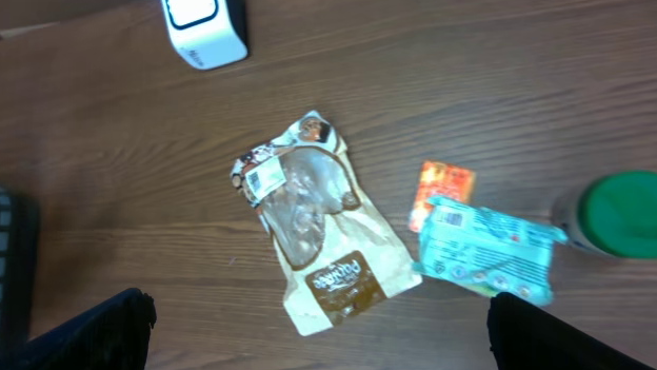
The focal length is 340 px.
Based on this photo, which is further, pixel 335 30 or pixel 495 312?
pixel 335 30

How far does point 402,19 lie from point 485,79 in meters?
0.127

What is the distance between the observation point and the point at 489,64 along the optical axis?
0.380 metres

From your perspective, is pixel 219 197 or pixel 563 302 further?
pixel 219 197

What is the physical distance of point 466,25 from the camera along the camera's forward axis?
15.49 inches

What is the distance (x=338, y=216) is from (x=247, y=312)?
0.558 ft

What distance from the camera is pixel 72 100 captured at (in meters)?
0.573

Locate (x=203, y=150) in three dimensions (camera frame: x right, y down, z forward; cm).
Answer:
(-17.5, -4.9, 47.6)

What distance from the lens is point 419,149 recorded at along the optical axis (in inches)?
15.29

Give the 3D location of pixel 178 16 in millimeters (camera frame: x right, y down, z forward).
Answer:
(-194, -218, 435)

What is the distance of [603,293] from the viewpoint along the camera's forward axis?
318 millimetres

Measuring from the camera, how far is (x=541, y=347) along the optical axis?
7.3cm

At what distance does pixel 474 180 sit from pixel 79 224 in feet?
1.873

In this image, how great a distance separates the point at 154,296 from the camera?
464 millimetres

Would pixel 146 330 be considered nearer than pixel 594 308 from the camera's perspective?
Yes

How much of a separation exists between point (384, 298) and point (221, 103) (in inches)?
13.22

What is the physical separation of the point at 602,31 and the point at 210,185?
487 mm

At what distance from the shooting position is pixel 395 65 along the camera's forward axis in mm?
412

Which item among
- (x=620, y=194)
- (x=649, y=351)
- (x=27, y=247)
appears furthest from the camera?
(x=27, y=247)

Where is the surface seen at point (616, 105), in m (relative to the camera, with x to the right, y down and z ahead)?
(0.287, -0.079, 0.338)

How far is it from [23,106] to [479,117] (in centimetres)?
75.8

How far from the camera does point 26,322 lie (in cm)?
52.4

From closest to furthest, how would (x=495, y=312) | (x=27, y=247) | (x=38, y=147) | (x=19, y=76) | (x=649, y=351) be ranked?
(x=495, y=312), (x=649, y=351), (x=27, y=247), (x=38, y=147), (x=19, y=76)
